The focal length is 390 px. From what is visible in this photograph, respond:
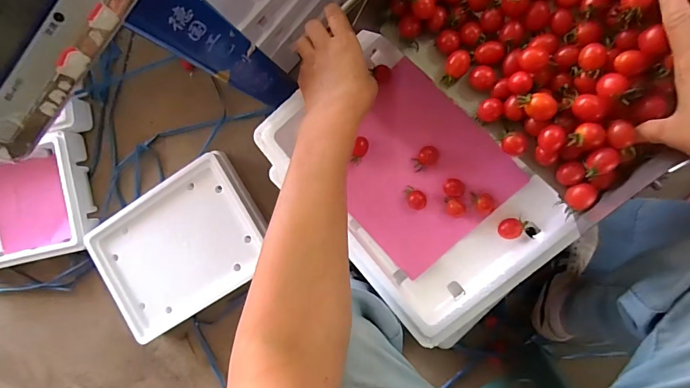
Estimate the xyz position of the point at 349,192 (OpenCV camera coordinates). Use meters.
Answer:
(0.006, -0.002, 0.518)

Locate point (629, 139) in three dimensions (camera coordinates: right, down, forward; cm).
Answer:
(26.1, -5.0, 36.0)

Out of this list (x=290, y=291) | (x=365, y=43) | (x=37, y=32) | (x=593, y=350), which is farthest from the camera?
(x=593, y=350)

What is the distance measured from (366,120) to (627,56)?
277 mm

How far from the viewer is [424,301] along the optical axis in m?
0.506

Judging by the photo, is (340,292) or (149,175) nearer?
(340,292)

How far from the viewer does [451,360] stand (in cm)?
76.7

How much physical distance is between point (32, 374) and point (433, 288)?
39.92 inches

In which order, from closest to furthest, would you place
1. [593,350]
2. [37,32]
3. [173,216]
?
1. [37,32]
2. [593,350]
3. [173,216]

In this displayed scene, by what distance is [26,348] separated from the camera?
93.8 cm

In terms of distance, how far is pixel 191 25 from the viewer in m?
0.351

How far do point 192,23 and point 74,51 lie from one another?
150 millimetres

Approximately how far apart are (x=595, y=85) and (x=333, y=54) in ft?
0.826

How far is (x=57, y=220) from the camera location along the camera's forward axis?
87.3cm

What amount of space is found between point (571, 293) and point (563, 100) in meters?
0.371

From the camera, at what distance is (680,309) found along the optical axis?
0.394 m

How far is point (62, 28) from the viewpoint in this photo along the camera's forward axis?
0.705 ft

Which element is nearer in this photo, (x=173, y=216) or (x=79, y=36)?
(x=79, y=36)

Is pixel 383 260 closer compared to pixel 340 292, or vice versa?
pixel 340 292

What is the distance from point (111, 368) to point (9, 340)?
308 mm

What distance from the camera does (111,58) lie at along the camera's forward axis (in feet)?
2.824

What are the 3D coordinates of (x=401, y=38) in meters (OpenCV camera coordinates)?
(0.061, -0.170, 0.428)

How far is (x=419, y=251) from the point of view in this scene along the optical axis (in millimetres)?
511
